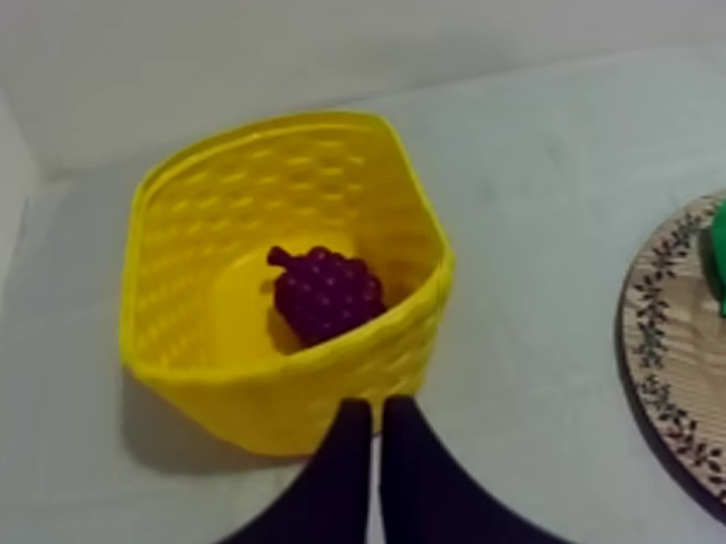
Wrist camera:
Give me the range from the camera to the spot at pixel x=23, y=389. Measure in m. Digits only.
0.475
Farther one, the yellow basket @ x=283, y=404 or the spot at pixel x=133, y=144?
spot at pixel x=133, y=144
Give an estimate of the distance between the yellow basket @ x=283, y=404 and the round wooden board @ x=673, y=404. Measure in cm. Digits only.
23.7
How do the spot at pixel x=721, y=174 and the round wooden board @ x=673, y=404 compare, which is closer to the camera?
round wooden board @ x=673, y=404
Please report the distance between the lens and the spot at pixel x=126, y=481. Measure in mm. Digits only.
399
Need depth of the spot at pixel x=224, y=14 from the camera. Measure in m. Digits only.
0.605
